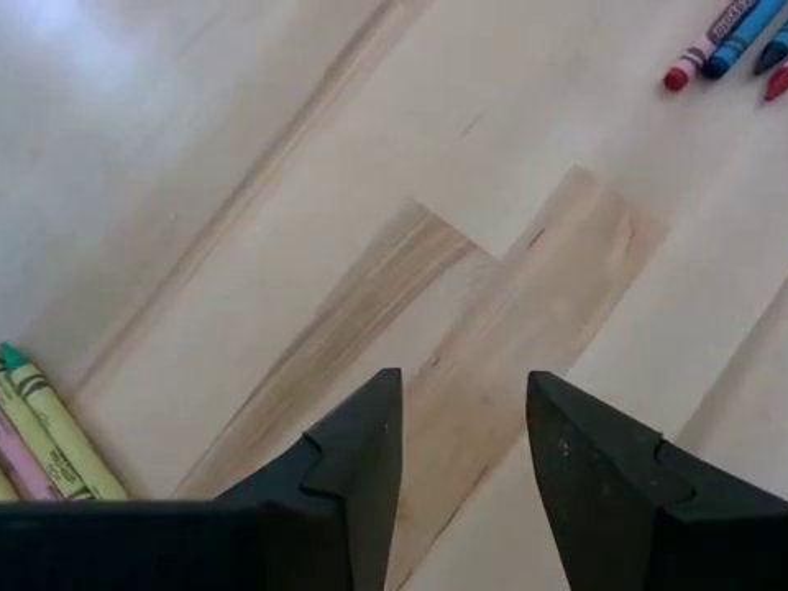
up or down, end-effector frame, gripper line to the blue crayon at 747,30, how far
Report lengths in centimetres. Just the number. Count up as positive. Answer: +8.4
I need to know whether the green crayon at 36,391 is less than 8 cm from the hand's fingertips. Answer: no
does the gripper need to shift left to line up with the blue crayon at 747,30 Answer: no
Moving forward 20 cm along where it's aimed, does the hand stay short of the blue crayon at 747,30? Answer: no
